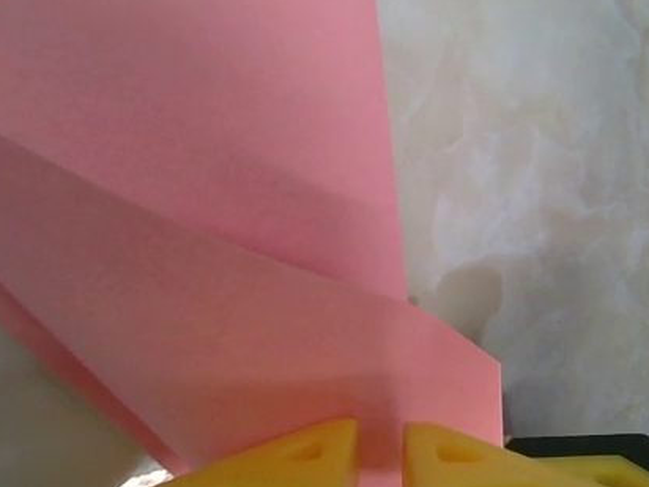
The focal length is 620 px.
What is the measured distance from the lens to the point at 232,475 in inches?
2.96

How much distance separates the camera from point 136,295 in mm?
82

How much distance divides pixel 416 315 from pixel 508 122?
0.06m

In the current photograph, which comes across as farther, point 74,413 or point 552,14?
point 552,14

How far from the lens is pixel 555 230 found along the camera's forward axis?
0.16 m

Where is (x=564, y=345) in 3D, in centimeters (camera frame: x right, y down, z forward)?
(7.0, 3.0, 17.5)

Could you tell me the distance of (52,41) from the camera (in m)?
0.07

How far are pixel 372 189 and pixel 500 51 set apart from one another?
0.157 feet

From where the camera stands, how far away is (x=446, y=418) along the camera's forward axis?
115 mm

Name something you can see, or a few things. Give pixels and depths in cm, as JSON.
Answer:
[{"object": "paper", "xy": [200, 156], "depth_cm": 8.8}]

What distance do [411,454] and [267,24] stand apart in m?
0.06

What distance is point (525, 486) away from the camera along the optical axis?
0.07 meters

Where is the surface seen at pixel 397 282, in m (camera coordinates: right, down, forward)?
(0.014, 0.007, 0.118)

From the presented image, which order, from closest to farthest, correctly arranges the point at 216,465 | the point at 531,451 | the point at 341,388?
the point at 216,465 → the point at 341,388 → the point at 531,451

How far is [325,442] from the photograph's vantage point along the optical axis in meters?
0.08

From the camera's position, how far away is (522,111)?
14.0 centimetres

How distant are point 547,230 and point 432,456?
0.314 ft

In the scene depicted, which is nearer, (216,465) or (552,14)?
(216,465)
